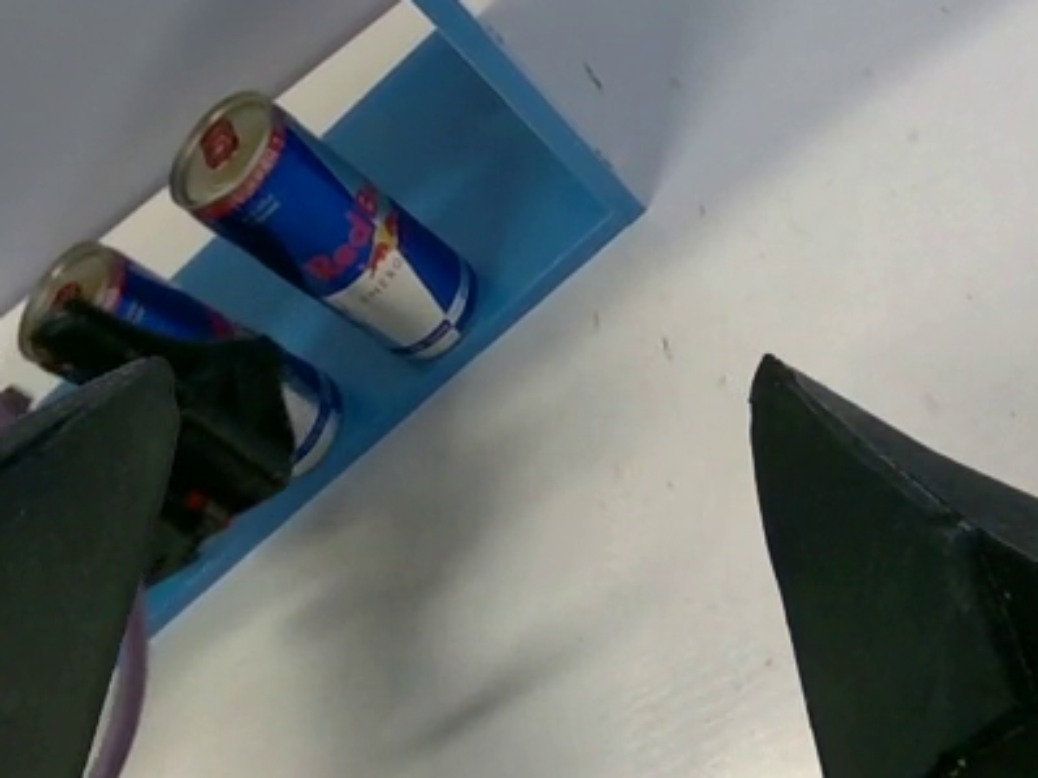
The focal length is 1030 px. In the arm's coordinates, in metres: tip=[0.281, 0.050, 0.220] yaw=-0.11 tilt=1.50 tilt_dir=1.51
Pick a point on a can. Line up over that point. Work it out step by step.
Can: at (256, 175)
Where the gripper would land: (912, 680)
Error right in the image ≈ -0.149 m
Error up in the image ≈ 0.160 m
Image right, in the arm's axes = (cos(yaw), sin(yaw)) = (cos(-0.11), sin(-0.11)) = (0.994, -0.110)
Image up, in the arm's axes = (-sin(yaw), cos(yaw)) = (0.110, 0.994)
Move = error right · image right + error up · image up = -0.149 · (0.994, -0.110) + 0.160 · (0.110, 0.994) = (-0.131, 0.175) m
Target = tip + move = (0.281, 0.050) + (-0.131, 0.175) = (0.150, 0.225) m
Length of the move = √((-0.131)² + 0.175²) = 0.219 m
Lined up before the move (within 0.02 m)? 0.219 ≥ 0.02, so no
